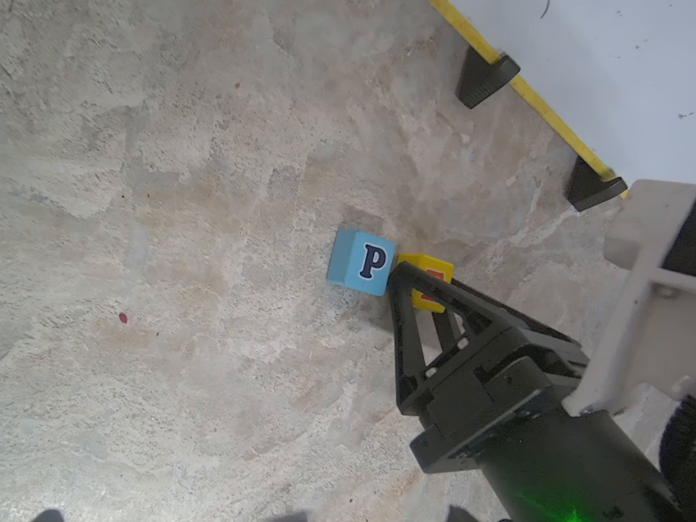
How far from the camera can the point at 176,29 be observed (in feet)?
0.56

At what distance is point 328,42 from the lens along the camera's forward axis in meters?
0.22

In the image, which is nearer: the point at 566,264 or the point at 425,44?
the point at 425,44

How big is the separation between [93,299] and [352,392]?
156 millimetres

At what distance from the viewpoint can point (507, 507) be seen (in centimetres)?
19.2

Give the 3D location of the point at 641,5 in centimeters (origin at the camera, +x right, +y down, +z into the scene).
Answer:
(14.2, -11.9, 25.4)

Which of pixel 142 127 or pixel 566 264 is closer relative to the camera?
pixel 142 127

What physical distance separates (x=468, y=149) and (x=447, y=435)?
172 millimetres

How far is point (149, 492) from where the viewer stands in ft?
0.58

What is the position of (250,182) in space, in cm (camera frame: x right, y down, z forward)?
(-5.0, -3.6, 19.9)

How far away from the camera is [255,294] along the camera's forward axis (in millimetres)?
205

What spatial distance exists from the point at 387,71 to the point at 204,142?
11.5 centimetres

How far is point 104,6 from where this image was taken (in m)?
0.15

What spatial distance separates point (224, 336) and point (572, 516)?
0.16 meters

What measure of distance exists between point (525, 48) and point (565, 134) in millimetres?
75

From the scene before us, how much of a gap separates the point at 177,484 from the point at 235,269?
0.11 m

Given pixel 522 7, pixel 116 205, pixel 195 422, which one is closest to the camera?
pixel 116 205

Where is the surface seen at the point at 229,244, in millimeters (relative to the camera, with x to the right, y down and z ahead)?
(-59, -8, 194)

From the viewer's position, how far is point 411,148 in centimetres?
25.9

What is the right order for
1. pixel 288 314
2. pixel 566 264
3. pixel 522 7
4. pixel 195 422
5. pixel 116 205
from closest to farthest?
pixel 116 205 → pixel 195 422 → pixel 288 314 → pixel 522 7 → pixel 566 264

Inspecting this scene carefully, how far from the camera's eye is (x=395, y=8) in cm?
24.3

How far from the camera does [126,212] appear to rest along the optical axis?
0.16 meters

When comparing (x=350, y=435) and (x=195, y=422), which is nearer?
(x=195, y=422)
